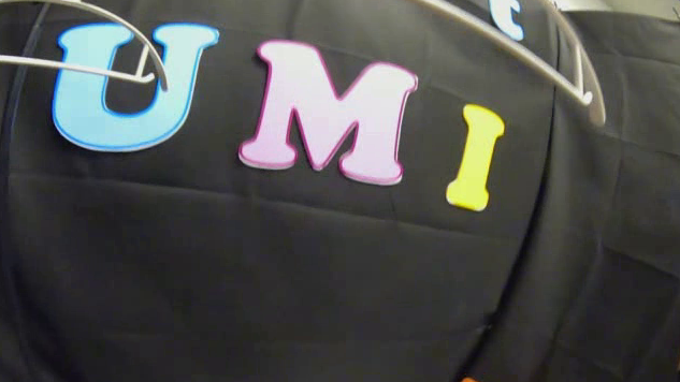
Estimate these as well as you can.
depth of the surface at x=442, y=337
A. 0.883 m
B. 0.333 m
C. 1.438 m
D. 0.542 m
A
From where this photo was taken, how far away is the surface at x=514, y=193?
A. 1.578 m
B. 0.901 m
B
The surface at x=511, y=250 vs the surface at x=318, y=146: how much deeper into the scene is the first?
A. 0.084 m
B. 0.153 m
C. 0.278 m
C
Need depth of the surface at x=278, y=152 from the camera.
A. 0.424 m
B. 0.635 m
B
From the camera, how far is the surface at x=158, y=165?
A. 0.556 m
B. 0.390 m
A
